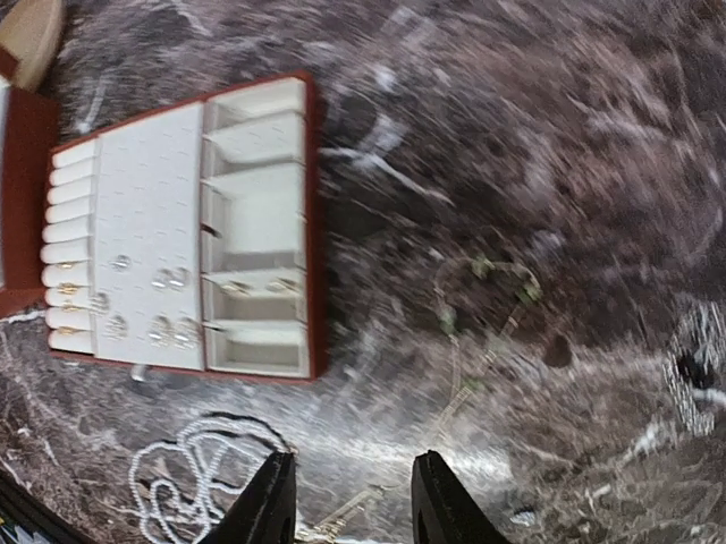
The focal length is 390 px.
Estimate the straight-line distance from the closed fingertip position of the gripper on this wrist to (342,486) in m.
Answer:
0.119

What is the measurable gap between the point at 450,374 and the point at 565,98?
15.6 centimetres

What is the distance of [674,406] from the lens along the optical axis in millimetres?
151

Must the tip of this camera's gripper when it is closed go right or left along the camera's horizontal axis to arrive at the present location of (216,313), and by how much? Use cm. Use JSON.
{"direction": "left", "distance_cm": 7.0}

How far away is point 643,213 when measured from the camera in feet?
0.524

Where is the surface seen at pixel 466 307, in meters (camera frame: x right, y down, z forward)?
(0.055, 0.017, 0.181)

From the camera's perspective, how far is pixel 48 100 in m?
0.243

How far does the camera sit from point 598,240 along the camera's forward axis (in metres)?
0.166

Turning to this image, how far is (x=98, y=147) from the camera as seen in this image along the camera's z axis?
0.213 m

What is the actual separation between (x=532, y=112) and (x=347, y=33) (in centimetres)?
11.4

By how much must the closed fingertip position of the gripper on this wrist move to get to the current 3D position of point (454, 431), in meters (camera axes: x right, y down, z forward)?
(0.051, 0.028, 0.087)

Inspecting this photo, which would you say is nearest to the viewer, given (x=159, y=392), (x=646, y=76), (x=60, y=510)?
(x=646, y=76)

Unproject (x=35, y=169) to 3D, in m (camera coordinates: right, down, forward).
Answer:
(-0.250, -0.082, 0.229)

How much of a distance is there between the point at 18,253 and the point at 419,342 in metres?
0.275

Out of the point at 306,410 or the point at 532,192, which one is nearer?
the point at 532,192

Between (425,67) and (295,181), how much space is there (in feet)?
0.311

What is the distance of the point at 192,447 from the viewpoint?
0.704 feet

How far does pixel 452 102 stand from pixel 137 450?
0.298 meters

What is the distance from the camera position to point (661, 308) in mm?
156

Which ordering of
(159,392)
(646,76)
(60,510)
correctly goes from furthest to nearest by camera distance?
(60,510) > (159,392) > (646,76)

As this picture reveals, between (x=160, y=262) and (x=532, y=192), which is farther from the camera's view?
(x=160, y=262)

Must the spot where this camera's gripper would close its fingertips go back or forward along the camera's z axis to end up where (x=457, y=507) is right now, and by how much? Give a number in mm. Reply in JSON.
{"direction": "back", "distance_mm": 28}

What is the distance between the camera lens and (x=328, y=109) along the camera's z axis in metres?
0.199

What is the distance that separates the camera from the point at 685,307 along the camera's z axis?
0.152 m

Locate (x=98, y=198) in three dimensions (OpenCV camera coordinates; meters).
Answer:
(-0.163, -0.047, 0.210)

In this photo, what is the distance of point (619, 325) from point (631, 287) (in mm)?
20
